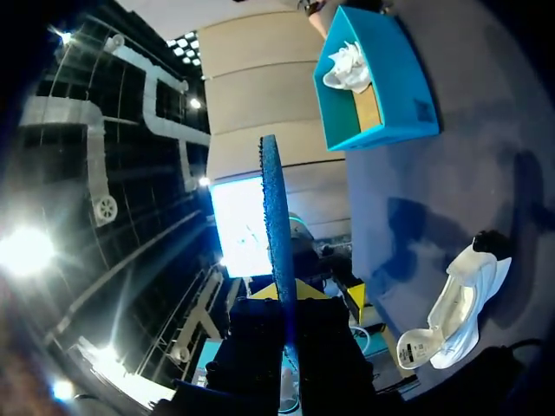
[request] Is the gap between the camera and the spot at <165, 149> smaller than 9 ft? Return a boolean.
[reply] False
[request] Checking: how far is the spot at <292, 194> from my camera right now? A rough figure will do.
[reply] 6 ft
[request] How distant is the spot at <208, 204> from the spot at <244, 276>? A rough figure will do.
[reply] 13 ft
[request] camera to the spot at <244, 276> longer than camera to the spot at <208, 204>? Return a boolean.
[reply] False
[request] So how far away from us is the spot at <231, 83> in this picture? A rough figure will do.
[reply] 6 ft
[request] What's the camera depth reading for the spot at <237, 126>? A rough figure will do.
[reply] 7 ft
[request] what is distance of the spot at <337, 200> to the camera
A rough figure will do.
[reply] 7 ft
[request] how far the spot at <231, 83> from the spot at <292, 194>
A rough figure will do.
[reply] 5 ft
